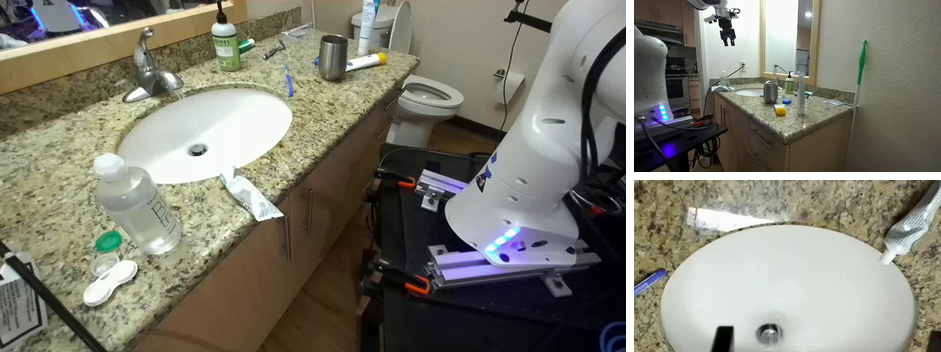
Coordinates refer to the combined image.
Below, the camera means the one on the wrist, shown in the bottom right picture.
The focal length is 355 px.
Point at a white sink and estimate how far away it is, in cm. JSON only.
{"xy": [788, 270], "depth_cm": 52.0}
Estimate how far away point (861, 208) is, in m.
0.47
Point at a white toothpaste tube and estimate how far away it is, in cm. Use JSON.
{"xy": [930, 204], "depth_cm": 44.8}
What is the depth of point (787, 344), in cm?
59.3
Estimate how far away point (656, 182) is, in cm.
44.7
